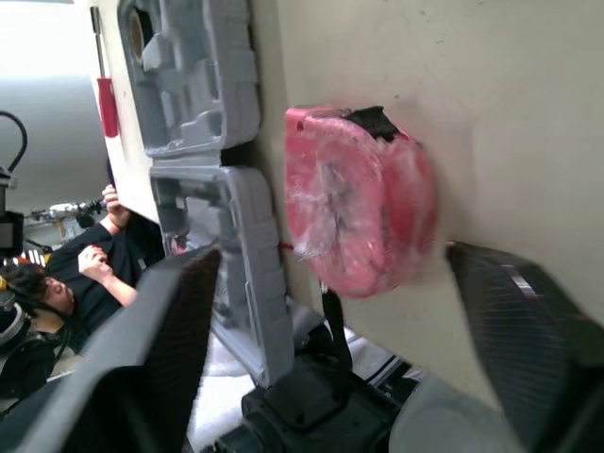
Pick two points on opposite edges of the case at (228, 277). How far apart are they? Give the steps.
Real span: about 11.7 cm
Opposite edges: (206, 167), (248, 371)
Span in pixels = sqrt((248 - 206)^2 + (371 - 167)^2) = 208 px
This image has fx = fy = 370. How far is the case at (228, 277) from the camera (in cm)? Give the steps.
Depth = focal length * real span / span in pixels = 370 * 11.7 / 208 = 20.8 cm
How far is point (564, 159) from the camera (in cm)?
7.6
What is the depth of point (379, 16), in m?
0.10
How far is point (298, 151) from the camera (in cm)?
13.1
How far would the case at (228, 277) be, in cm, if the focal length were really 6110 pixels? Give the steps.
Depth = focal length * real span / span in pixels = 6110 * 11.7 / 208 = 343.7 cm
